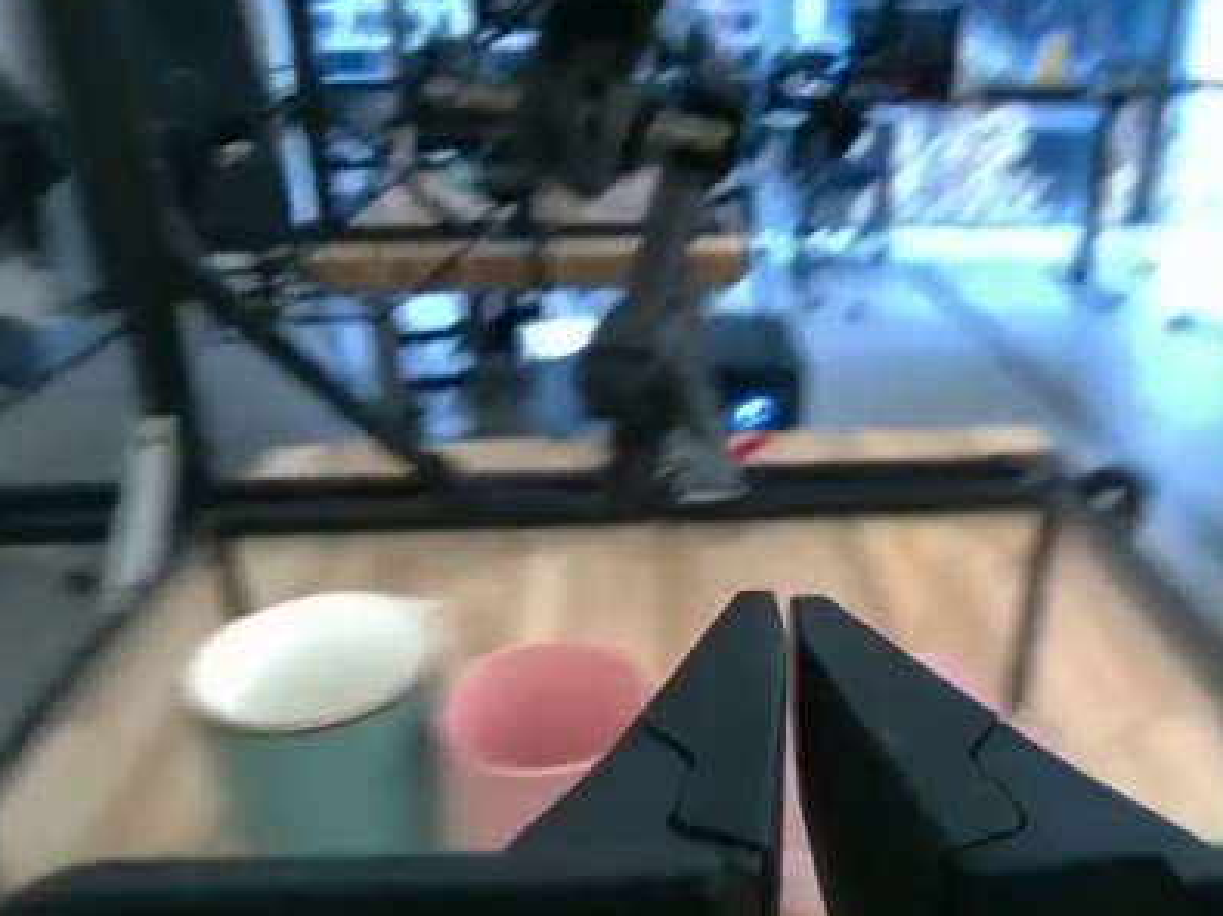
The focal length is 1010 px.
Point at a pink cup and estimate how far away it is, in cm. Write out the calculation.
Pixel: (540, 700)
Opposite edges: (441, 802), (599, 645)
Size in pixels = √((599 - 441)² + (802 - 645)²) = 223 px
Real size ≈ 8.5 cm
Distance = focal length × real size / size in pixels = 1010 × 8.5 / 223 = 38.5 cm
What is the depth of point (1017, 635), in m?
0.69
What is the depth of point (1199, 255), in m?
4.44
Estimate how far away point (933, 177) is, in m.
4.42
